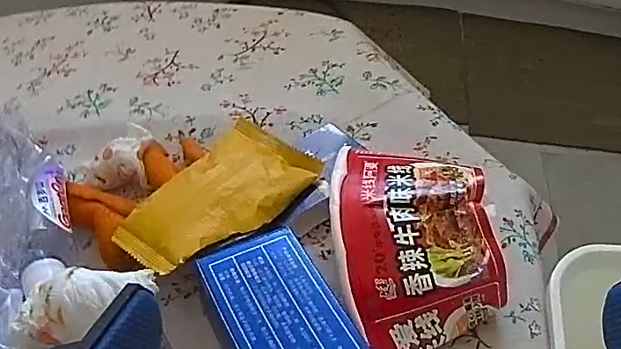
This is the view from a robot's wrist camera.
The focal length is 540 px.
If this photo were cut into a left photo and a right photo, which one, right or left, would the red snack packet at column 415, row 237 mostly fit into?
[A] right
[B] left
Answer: A
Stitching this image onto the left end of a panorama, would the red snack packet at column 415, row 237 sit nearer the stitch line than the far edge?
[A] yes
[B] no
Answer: A
